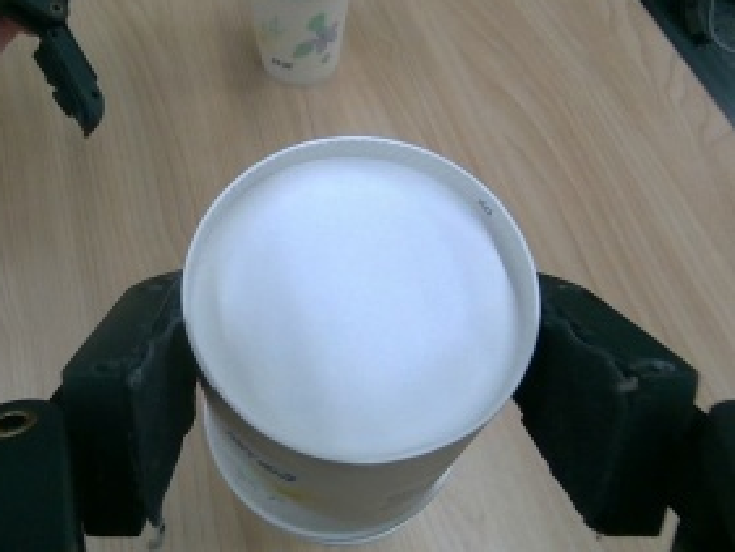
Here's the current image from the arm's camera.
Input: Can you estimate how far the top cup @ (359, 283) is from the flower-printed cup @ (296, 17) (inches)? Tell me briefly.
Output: The real-world distance between the flower-printed cup @ (296, 17) and the top cup @ (359, 283) is approximately 11.0 inches.
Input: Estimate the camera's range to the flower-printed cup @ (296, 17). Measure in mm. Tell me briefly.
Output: Looking through the camera, the flower-printed cup @ (296, 17) is about 323 millimetres away.
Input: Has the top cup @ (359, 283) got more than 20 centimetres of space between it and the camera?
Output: nope
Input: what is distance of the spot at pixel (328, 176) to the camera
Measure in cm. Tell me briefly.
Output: Relative to the camera, the spot at pixel (328, 176) sits at a depth of 9.6 centimetres.
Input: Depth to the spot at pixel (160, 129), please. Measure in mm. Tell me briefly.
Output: Seen from the camera, the spot at pixel (160, 129) lies at a depth of 360 millimetres.
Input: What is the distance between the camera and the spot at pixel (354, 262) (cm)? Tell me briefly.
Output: The spot at pixel (354, 262) has a depth from the camera of 9.0 centimetres.
